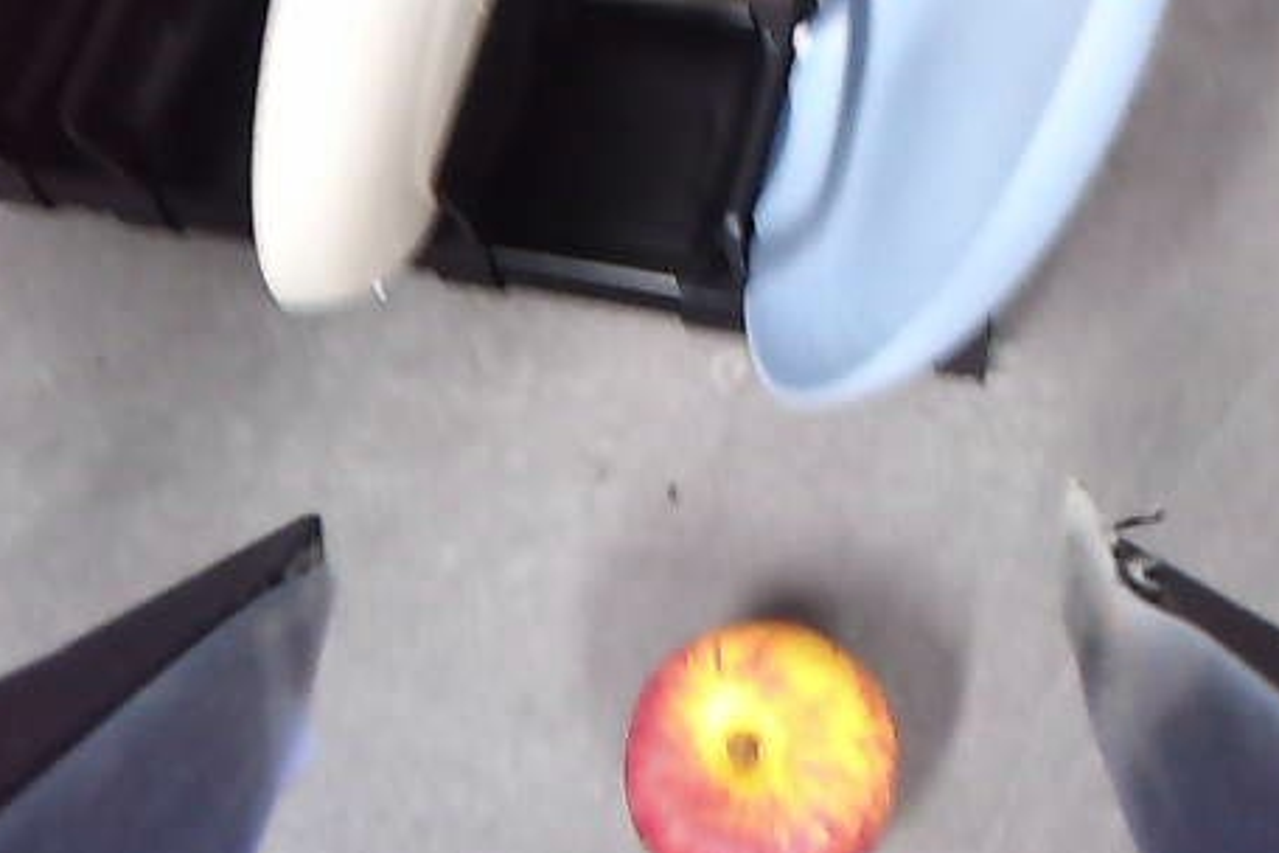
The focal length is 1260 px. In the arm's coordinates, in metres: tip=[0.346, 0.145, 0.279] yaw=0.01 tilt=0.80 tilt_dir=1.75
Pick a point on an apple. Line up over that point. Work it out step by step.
Apple: pixel (761, 753)
Where the gripper would land: (831, 729)
Error right in the picture ≈ -0.017 m
Error up in the picture ≈ -0.005 m
Picture right, in the arm's axes = (cos(yaw), sin(yaw)) = (cos(0.01), sin(0.01)) = (1.000, 0.010)
Picture up, in the arm's axes = (-sin(yaw), cos(yaw)) = (-0.010, 1.000)
Move = error right * picture right + error up * picture up = -0.017 * (1.000, 0.010) + (-0.005) * (-0.010, 1.000) = (-0.017, -0.005) m
Target = tip + move = (0.346, 0.145) + (-0.017, -0.005) = (0.329, 0.140) m
Distance to move = sqrt((-0.017)^2 + (-0.005)^2) = 0.018 m
Lined up already (within 0.02 m)? 0.018 < 0.02, so yes
